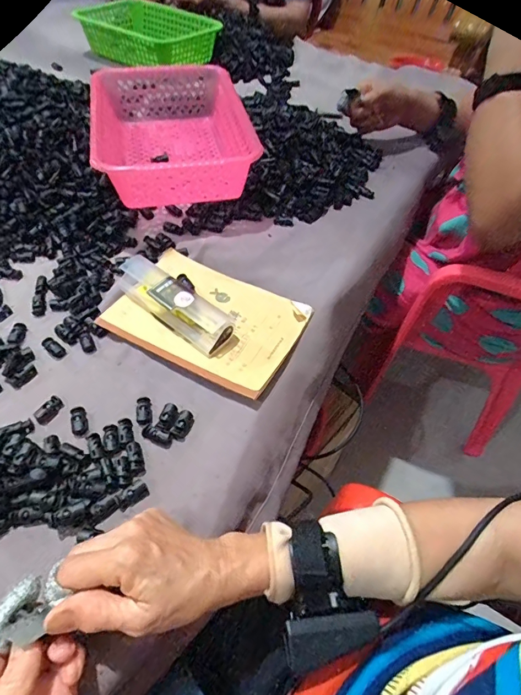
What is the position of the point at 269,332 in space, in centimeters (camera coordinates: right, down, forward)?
(1.0, -1.7, 47.0)

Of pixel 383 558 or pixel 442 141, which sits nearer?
pixel 383 558

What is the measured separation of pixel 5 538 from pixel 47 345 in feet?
0.656

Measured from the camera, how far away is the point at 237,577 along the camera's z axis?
0.951ft

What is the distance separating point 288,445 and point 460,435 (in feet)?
2.341

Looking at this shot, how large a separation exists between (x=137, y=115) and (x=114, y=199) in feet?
0.716

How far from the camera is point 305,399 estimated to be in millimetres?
475

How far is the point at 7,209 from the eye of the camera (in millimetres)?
556

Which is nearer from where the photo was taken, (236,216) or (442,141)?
(236,216)

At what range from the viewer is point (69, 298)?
48.0 cm

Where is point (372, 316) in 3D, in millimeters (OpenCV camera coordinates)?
(205, -56, 757)

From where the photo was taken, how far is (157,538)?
0.959 ft

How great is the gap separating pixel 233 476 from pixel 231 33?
1045mm

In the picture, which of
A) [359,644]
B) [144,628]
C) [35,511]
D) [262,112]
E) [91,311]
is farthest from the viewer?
[262,112]

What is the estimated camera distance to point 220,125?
2.271 feet

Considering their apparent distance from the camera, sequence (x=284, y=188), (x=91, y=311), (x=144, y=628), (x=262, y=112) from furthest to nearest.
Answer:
(x=262, y=112)
(x=284, y=188)
(x=91, y=311)
(x=144, y=628)

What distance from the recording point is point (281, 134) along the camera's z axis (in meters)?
0.639

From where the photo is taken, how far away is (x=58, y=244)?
1.816ft

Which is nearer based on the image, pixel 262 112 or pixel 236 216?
pixel 236 216

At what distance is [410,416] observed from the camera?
37.50 inches

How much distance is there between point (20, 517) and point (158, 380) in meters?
0.168

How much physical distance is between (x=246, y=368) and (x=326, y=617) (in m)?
0.230

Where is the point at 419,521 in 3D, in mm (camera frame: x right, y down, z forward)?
(122, 133, 316)
